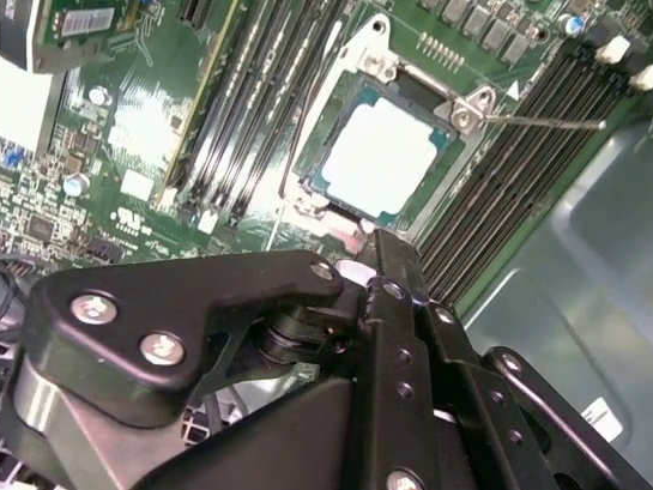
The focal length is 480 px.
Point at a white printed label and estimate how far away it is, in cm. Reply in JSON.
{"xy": [598, 413], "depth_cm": 17.0}
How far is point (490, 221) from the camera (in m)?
0.24
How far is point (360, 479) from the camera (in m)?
0.06
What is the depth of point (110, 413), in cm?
6.6
